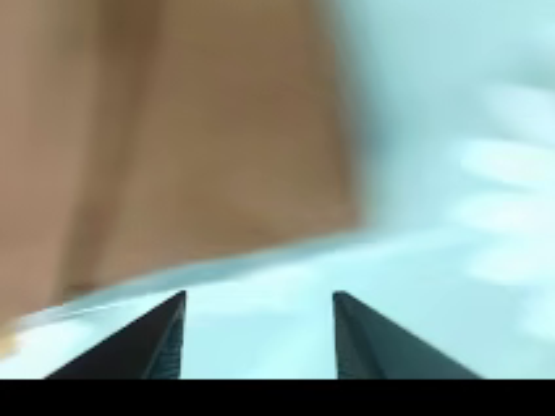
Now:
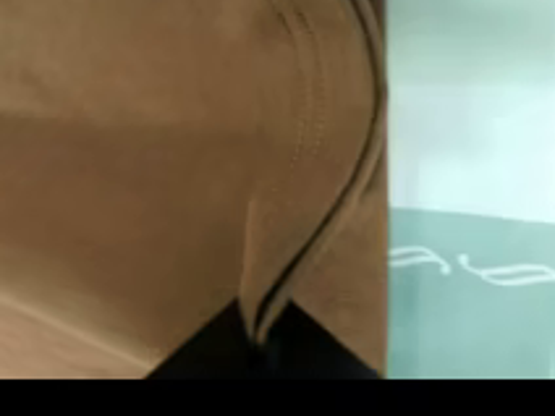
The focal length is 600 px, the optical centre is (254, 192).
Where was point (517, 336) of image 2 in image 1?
out of view
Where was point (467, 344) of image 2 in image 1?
[448, 37]
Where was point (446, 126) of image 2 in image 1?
out of view
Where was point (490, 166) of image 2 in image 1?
out of view
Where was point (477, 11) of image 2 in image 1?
out of view
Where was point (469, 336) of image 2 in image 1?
[448, 24]
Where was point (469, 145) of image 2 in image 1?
out of view
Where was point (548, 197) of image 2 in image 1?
out of view
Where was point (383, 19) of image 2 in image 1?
out of view
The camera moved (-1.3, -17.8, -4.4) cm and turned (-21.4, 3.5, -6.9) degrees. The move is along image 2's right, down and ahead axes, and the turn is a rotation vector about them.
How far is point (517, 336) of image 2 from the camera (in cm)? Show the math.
In image 1: out of view, so can't triangulate
Depth: about 21.4 cm
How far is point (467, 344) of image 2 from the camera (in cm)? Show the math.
In image 1: (448, 37)
Lens distortion: small
With the camera's turn undone = (448, 37) rotated by (21.4, -3.5, 6.9) degrees = (474, -206)
Parallax in y = -206 - 344 = -550 px
Pixels from centre = -206 - 192 = -398 px
Depth = (focal length * move down - pixels from centre * move ahead) / parallax = (600 * (-17.8) - (-398) * (-4.4)) / (-550) = (-10680 - 1751.2) / (-550) = -12431.2 / (-550) = 22.6 cm
